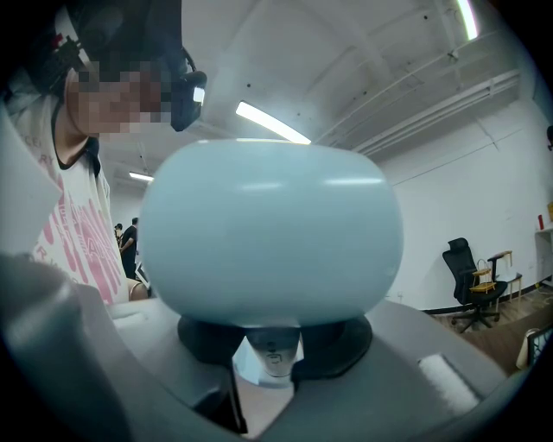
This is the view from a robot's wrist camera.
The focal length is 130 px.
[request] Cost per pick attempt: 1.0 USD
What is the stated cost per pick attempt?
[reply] The stated cost is 1.0 USD per pick attempt.
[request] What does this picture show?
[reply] It shows a wide-angle view of a rounded light blue object in front of a gripper, with a person at the left and an office chair in the background at the right.
[request] So how far is point (333, 131) from the point at (267, 234)? Reply in plain English.
[reply] It comes to 10 feet.
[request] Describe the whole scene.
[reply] A large, rounded pale blue object fills the middle of a fisheye view, with dark gripper fingers just below it. A person in a white top with a pink pattern leans in on the left, wearing dark headgear, and someone in dark clothes is farther back. On the right, a black office chair stands near a white wall.
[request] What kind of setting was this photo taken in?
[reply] It was taken indoors, in a room with white walls and strip lights on the ceiling.
[request] I need to know: is point (214, 134) over 3.5 feet from the camera? (yes/no)
[reply] yes
